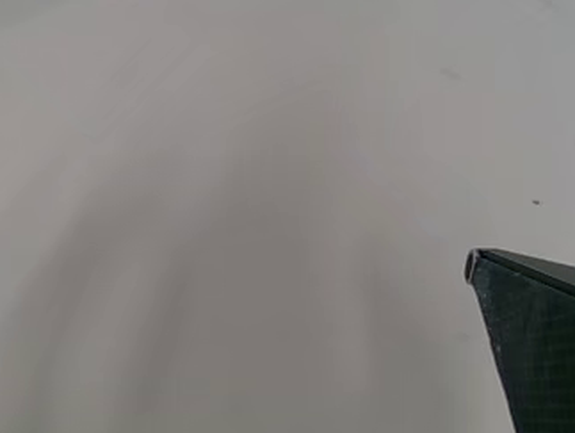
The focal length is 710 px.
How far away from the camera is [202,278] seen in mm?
169

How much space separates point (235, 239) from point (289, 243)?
0.014 metres

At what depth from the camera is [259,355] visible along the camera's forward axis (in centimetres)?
15.6

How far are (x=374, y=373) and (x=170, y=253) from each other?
5.7 cm

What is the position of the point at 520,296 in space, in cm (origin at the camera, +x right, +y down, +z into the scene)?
(3.0, 1.0, 9.4)

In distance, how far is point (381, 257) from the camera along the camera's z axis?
18.6 centimetres

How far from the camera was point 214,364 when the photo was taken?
0.152 meters

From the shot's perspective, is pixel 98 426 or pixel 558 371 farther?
pixel 98 426

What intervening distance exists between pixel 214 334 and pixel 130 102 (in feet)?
0.296

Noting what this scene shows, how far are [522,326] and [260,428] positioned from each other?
0.220 ft

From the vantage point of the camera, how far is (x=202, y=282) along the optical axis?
168 mm

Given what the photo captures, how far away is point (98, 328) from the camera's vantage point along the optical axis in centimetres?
15.3

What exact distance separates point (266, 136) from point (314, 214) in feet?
0.118

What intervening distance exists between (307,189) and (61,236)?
7.0 cm

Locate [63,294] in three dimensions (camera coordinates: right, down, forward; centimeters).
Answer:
(-5.2, 1.8, 15.8)

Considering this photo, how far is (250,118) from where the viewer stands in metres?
0.222

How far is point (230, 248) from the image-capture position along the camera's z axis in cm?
17.8

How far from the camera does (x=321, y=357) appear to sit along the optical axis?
0.520ft

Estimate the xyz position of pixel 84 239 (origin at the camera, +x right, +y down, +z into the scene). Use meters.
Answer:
(-0.051, 0.006, 0.170)
